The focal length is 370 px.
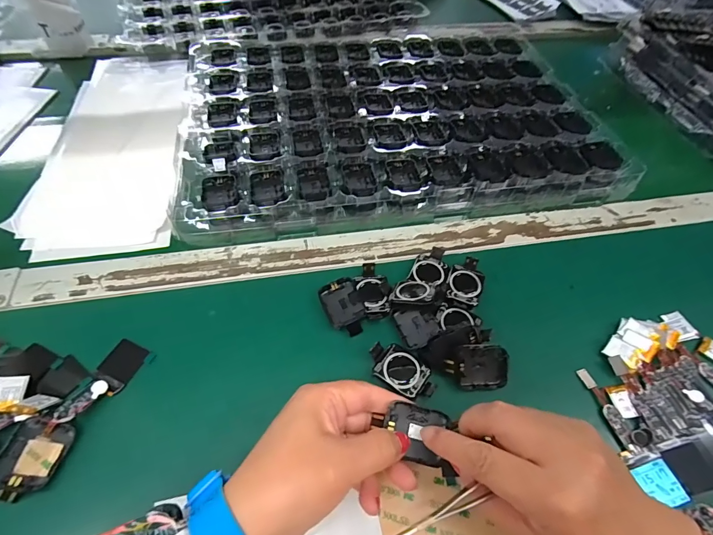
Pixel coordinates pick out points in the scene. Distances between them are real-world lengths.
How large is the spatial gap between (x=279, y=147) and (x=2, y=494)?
35.0 centimetres

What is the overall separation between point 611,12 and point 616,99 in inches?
9.14

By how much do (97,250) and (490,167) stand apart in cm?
40.7

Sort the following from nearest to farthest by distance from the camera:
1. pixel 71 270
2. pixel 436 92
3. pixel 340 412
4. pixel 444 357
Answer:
pixel 340 412, pixel 444 357, pixel 71 270, pixel 436 92

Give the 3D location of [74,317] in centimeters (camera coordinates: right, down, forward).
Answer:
(-23.4, 4.1, 31.0)

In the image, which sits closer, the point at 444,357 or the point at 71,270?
the point at 444,357

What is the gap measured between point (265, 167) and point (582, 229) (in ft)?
1.122

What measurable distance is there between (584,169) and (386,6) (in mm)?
491

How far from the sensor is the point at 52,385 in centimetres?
27.9

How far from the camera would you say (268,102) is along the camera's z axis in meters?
0.455

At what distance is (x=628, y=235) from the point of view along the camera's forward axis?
407 mm

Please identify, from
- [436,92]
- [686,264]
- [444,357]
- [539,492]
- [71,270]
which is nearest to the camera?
[539,492]

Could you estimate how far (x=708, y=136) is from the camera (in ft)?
1.655

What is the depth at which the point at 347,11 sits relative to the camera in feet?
2.173

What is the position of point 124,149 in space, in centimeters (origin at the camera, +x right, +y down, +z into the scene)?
(-28.1, -14.3, 45.2)

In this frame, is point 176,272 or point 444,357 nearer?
point 444,357

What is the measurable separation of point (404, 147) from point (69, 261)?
1.149ft

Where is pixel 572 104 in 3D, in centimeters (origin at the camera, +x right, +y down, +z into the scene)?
(28.5, -21.6, 49.4)

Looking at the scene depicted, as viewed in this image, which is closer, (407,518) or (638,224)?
(407,518)

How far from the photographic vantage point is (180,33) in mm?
582

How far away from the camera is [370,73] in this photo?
508mm

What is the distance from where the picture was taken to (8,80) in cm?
51.5

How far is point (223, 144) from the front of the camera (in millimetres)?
406
